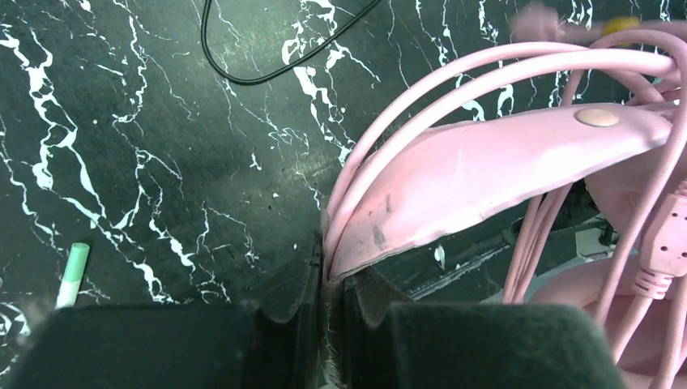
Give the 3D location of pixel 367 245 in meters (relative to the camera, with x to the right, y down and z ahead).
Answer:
(0.009, 0.014, 0.101)

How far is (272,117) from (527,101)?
269 mm

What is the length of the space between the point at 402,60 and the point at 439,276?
23.5 centimetres

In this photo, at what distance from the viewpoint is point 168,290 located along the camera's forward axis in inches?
12.40

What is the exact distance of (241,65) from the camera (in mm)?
286

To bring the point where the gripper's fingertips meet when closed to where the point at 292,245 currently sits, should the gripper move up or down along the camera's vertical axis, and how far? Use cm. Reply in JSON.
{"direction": "down", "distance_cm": 2.8}

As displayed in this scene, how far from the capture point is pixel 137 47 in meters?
0.263

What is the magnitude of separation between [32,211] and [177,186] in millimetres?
108

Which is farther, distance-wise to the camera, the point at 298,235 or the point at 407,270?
the point at 407,270

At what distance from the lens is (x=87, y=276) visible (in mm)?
293

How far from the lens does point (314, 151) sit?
0.320 meters

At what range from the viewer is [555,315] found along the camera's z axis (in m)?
0.033

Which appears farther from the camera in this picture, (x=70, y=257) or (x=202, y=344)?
(x=70, y=257)

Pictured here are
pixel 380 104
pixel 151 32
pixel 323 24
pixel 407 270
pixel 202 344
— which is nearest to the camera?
pixel 202 344

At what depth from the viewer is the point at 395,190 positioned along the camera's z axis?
10.5 centimetres

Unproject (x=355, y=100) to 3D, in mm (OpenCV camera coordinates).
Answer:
(16, -88, 319)

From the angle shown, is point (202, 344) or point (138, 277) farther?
point (138, 277)

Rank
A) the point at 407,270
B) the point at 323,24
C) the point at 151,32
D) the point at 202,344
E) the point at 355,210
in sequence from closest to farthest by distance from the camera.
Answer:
the point at 202,344, the point at 355,210, the point at 151,32, the point at 323,24, the point at 407,270

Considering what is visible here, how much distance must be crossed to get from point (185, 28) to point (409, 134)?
0.241 meters

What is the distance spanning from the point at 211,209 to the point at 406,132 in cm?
24.2

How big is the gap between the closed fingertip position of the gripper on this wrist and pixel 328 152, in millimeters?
185

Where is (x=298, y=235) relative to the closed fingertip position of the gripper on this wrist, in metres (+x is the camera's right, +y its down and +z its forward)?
(-0.035, 0.018, 0.187)

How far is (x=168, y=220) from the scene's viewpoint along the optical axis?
300 millimetres

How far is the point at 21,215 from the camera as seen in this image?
26.9 centimetres

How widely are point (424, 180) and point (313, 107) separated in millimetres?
225

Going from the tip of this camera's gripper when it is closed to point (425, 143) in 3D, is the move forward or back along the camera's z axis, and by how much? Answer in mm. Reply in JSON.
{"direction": "back", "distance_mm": 38}

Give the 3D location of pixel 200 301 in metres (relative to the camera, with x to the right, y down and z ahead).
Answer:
(-0.128, 0.097, 0.326)
